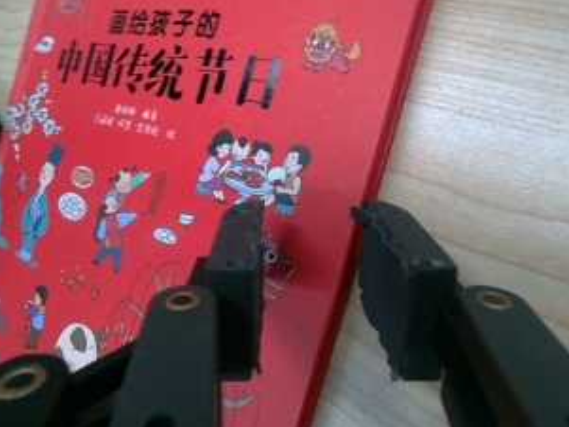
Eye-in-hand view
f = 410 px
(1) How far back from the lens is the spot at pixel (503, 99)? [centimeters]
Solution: 10.0 centimeters
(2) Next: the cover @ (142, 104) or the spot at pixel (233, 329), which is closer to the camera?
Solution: the spot at pixel (233, 329)
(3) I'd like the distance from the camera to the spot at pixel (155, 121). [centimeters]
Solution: 14.1 centimeters
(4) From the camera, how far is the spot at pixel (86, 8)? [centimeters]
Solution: 16.8 centimeters
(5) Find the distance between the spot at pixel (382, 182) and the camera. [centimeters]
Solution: 11.1 centimeters
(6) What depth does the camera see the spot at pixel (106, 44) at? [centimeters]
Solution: 16.0 centimeters
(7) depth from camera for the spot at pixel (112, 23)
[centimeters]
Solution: 15.9 centimeters
